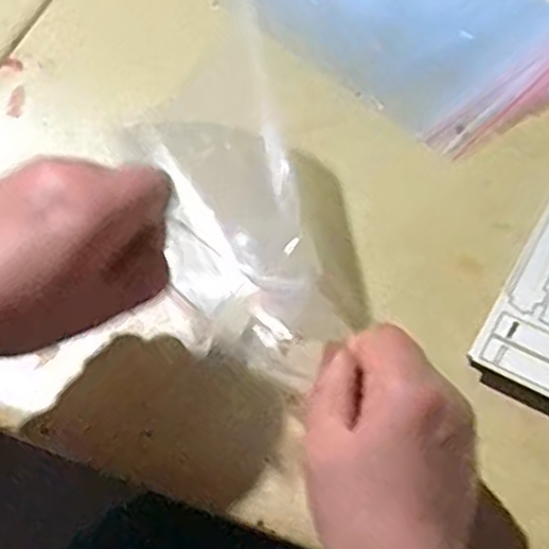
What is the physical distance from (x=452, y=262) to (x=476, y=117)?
11.4 centimetres

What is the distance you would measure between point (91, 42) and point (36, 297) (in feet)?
0.957

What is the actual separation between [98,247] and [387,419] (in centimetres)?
14.2

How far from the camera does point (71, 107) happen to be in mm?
508

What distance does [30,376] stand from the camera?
410mm

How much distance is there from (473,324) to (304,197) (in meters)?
0.127

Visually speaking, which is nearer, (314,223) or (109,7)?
(314,223)

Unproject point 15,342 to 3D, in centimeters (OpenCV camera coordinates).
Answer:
(-11.3, 3.0, 32.1)

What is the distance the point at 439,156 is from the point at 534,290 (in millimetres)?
115

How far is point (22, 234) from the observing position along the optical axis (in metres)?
0.311

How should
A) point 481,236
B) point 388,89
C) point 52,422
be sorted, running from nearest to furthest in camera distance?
point 52,422 < point 481,236 < point 388,89

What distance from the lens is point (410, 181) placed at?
0.478 m

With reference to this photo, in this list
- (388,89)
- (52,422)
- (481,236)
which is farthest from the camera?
(388,89)

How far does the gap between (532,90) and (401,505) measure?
32.3cm

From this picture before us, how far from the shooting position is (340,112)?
0.500 meters

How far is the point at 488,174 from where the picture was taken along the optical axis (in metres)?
0.480

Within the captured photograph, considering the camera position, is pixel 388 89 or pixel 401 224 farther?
pixel 388 89

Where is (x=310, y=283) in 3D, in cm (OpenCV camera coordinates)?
(2.0, 0.6, 44.1)

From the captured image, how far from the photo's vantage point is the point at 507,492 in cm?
37.5

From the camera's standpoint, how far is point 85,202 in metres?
0.315

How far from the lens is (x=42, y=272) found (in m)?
0.312

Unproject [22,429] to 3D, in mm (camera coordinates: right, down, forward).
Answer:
(-135, 84, 393)
